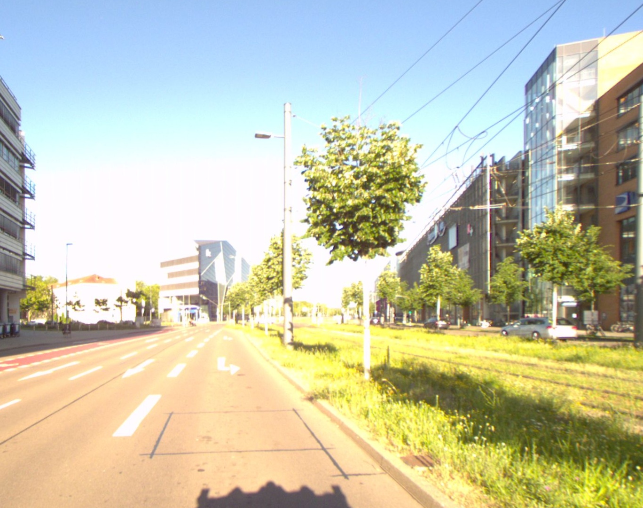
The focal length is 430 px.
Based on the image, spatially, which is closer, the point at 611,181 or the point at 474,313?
the point at 611,181

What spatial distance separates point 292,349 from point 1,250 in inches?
1162

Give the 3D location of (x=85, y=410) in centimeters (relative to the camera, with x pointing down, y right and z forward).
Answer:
(285, -438, 688)

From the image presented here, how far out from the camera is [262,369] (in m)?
13.0

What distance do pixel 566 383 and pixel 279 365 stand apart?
24.3 ft

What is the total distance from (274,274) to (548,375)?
34.7 ft

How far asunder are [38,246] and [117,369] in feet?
119

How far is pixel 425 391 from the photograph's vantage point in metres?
9.79

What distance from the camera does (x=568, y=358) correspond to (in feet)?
58.1

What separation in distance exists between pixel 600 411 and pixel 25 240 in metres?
47.4

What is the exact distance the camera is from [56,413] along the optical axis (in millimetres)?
6561

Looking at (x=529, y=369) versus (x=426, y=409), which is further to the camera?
(x=529, y=369)

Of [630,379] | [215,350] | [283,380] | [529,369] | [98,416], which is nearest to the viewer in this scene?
[98,416]

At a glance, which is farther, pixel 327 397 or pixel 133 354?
pixel 133 354

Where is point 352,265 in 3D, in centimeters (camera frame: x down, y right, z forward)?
(29, 53, 970)

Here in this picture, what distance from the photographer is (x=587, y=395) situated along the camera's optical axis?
35.6 ft

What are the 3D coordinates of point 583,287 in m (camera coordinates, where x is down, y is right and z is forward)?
(2.90, 18.23, 37.22)

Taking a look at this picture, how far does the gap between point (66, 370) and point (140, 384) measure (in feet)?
16.7

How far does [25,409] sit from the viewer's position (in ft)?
22.4

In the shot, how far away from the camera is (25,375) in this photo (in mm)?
11514

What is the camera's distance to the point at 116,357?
54.6 feet

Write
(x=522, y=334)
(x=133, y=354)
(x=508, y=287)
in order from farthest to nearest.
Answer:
1. (x=508, y=287)
2. (x=522, y=334)
3. (x=133, y=354)

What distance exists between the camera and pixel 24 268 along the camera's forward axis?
128 ft
